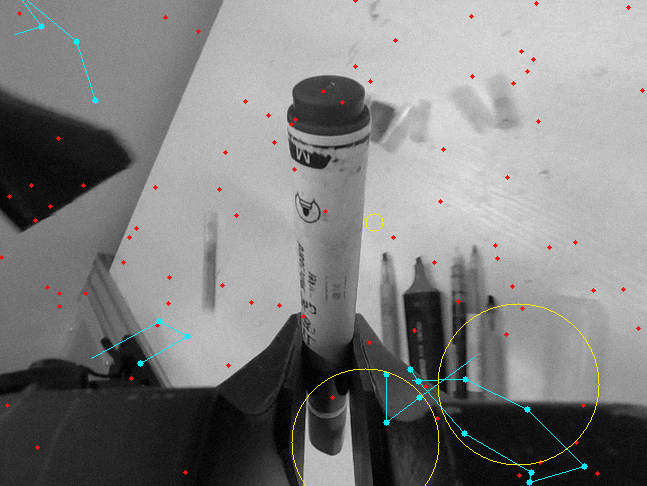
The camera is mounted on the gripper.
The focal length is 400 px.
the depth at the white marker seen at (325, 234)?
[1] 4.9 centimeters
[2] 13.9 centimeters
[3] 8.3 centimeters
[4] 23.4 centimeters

[3] 8.3 centimeters

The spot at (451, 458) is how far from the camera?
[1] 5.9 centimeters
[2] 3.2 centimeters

[2] 3.2 centimeters

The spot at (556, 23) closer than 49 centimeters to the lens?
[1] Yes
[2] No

[1] Yes

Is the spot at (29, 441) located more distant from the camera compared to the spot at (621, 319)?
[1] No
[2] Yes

[1] No

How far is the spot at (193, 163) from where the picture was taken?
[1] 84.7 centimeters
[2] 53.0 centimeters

[2] 53.0 centimeters

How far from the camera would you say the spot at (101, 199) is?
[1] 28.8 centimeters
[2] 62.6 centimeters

[2] 62.6 centimeters

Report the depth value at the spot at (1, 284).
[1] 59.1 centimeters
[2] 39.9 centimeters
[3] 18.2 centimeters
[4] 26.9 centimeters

[1] 59.1 centimeters

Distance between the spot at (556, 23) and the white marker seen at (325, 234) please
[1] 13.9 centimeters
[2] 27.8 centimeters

[2] 27.8 centimeters

